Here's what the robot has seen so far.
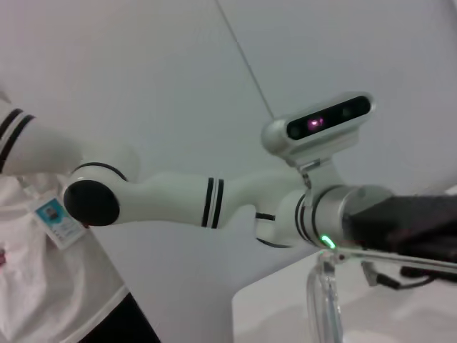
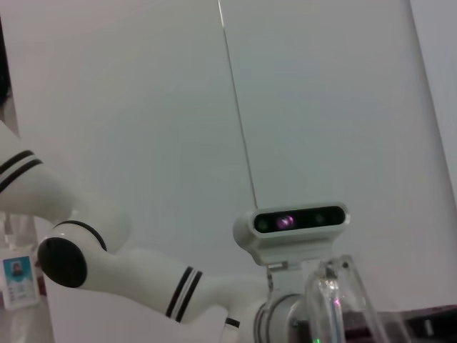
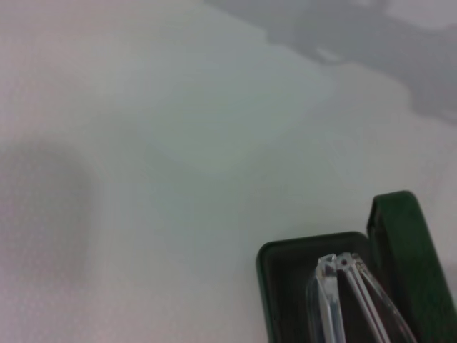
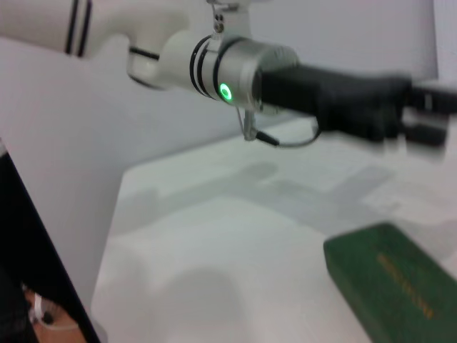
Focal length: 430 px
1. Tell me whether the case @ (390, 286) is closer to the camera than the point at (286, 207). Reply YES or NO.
YES.
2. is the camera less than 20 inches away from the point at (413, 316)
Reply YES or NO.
YES.
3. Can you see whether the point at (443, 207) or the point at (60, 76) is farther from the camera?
The point at (60, 76).
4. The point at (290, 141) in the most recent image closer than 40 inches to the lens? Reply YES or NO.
YES.
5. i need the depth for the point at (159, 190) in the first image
18.0 inches.
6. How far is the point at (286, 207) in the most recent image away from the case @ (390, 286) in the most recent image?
7.5 inches.
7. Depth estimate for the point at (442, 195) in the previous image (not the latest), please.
11.5 inches.
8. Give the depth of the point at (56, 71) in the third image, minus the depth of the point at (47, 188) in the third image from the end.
-7.1 inches.
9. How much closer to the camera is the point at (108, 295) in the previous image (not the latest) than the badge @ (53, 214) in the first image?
21.6 inches.
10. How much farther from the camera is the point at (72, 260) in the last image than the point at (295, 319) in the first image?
5.6 inches.
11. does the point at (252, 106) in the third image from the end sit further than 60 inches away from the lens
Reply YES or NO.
NO.
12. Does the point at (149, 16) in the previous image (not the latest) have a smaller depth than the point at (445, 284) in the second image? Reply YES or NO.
YES.
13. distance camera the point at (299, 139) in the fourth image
27.5 inches.
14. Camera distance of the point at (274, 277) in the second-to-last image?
9.5 inches.
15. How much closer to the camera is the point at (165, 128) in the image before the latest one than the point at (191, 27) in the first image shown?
16.1 inches.
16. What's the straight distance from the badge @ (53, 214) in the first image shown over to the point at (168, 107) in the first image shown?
11.7 inches.
